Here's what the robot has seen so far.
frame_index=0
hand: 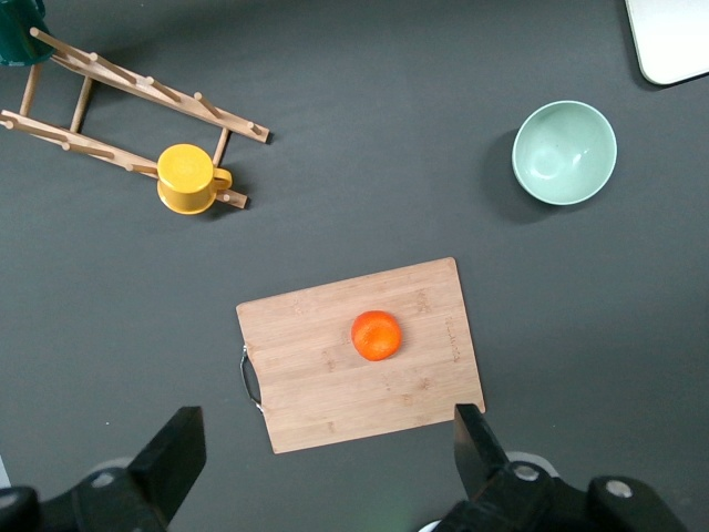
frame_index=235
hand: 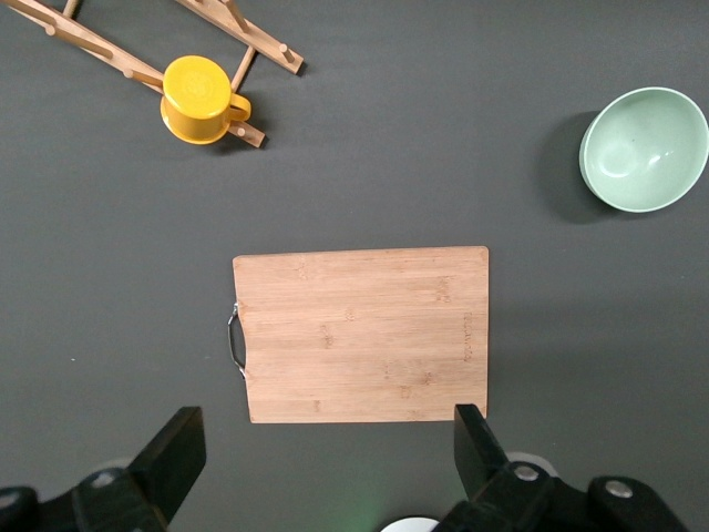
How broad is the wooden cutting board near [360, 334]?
0.326 m.
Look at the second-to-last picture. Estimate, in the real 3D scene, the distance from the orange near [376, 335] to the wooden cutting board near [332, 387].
0.127 m.
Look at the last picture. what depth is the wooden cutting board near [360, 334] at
0.573 m.
